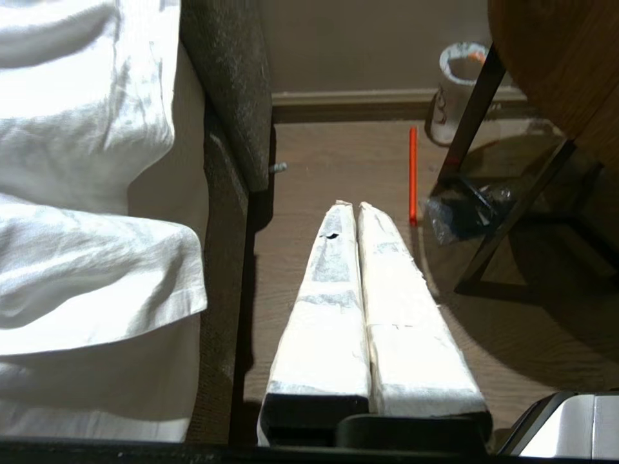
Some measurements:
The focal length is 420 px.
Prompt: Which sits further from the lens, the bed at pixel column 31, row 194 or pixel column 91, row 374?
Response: pixel column 91, row 374

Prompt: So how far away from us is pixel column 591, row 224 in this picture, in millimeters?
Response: 707

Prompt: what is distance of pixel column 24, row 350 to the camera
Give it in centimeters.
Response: 18.6

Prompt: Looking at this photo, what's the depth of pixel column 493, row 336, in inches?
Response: 27.5

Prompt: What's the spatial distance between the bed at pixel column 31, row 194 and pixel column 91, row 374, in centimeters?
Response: 11.6

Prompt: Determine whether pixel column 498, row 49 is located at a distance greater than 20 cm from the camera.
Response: yes

